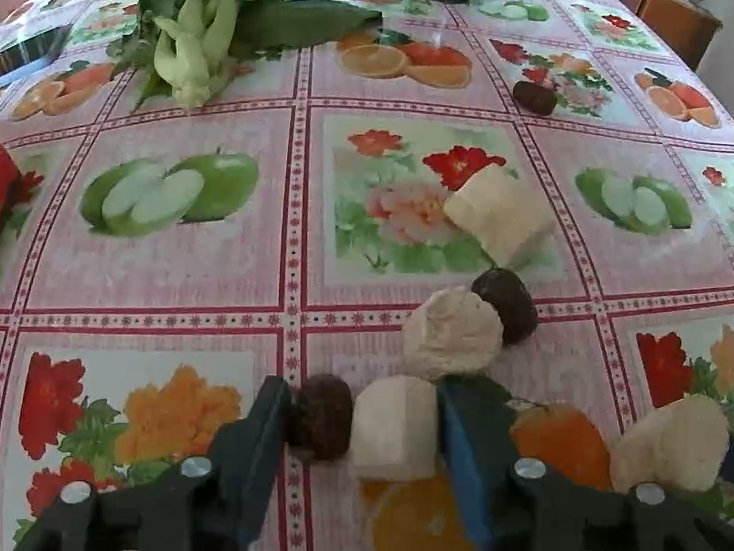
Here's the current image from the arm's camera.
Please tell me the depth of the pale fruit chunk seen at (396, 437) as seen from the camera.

I'd say 10.5 cm.

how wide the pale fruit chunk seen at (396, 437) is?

2.4 cm or so.

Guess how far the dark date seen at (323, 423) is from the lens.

About 11.1 cm from the camera.

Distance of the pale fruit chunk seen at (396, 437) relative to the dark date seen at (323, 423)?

My estimate is 2.1 cm.

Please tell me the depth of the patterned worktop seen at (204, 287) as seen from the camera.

That's 14.3 cm.

